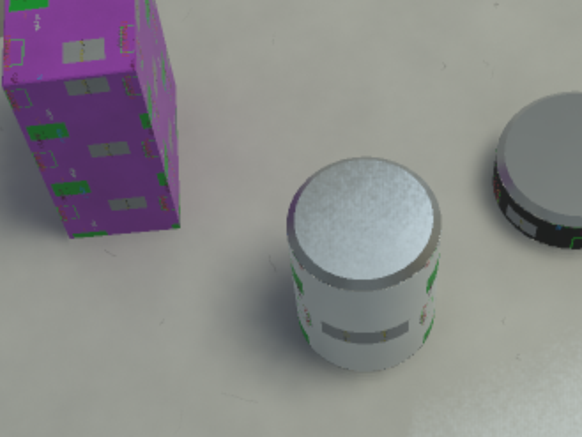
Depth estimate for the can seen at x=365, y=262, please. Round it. Around 65 cm
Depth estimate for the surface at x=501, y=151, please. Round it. Around 77 cm
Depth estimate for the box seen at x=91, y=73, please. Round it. Around 65 cm
